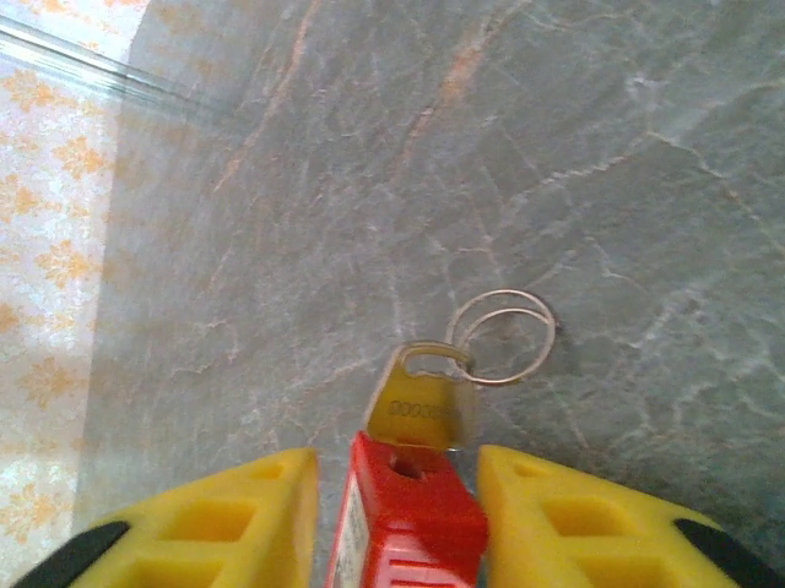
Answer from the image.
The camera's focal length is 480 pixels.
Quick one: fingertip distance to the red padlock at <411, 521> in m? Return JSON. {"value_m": 0.016}
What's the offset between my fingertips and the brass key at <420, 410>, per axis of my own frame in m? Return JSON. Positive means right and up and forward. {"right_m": 0.005, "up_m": 0.003, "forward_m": 0.014}
